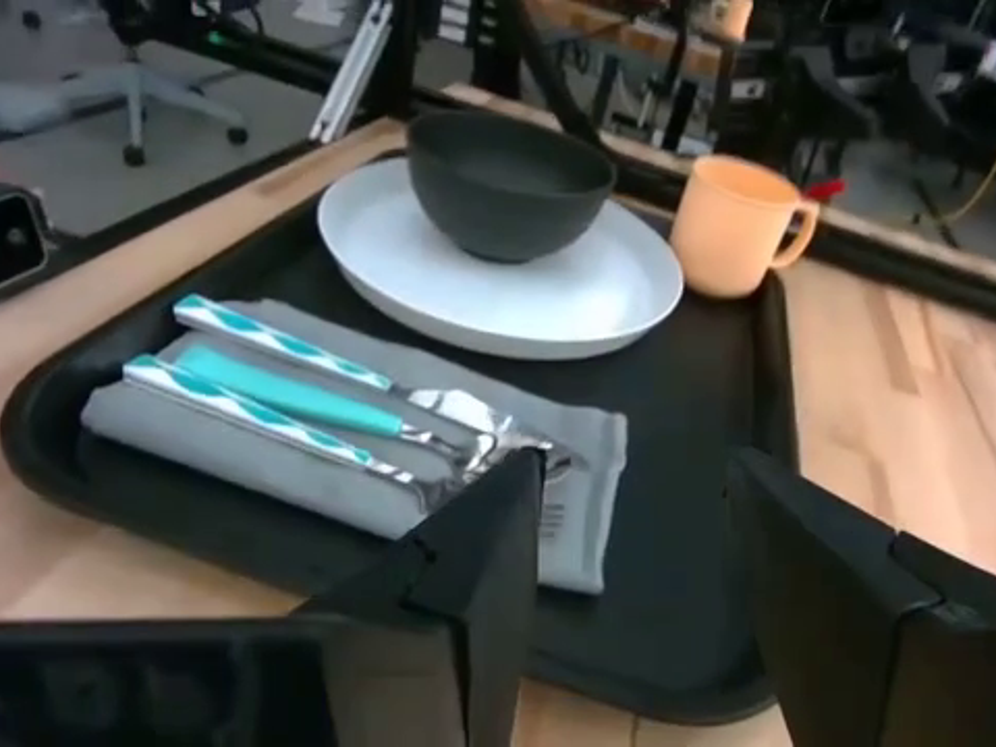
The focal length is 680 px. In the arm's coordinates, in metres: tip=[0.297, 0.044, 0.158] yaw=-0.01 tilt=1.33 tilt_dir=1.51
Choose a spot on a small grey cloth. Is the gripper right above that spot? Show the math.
Small grey cloth: at (137, 418)
Spot straight below the gripper: below the picture
Error right in the picture: about -0.174 m
Error up in the picture: about 0.140 m
Picture right, in the arm's axes = (cos(yaw), sin(yaw)) = (cos(-0.01), sin(-0.01)) = (1.000, -0.010)
Picture up, in the arm's axes = (-sin(yaw), cos(yaw)) = (0.010, 1.000)
Move = error right * picture right + error up * picture up = -0.174 * (1.000, -0.010) + 0.140 * (0.010, 1.000) = (-0.173, 0.142) m
Target = tip + move = (0.297, 0.044) + (-0.173, 0.142) = (0.124, 0.186) m
Distance to move = sqrt((-0.173)^2 + 0.142^2) = 0.224 m
Lined up (within 0.02 m)? 0.224 >= 0.02, so no
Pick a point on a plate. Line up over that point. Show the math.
Plate: at (561, 308)
Spot straight below the gripper: below the picture
Error right in the picture: about 0.004 m
Error up in the picture: about 0.315 m
Picture right, in the arm's axes = (cos(yaw), sin(yaw)) = (cos(-0.01), sin(-0.01)) = (1.000, -0.010)
Picture up, in the arm's axes = (-sin(yaw), cos(yaw)) = (0.010, 1.000)
Move = error right * picture right + error up * picture up = 0.004 * (1.000, -0.010) + 0.315 * (0.010, 1.000) = (0.007, 0.315) m
Target = tip + move = (0.297, 0.044) + (0.007, 0.315) = (0.304, 0.359) m
Distance to move = sqrt(0.007^2 + 0.315^2) = 0.315 m
Lined up before moving (within 0.02 m)? 0.315 >= 0.02, so no
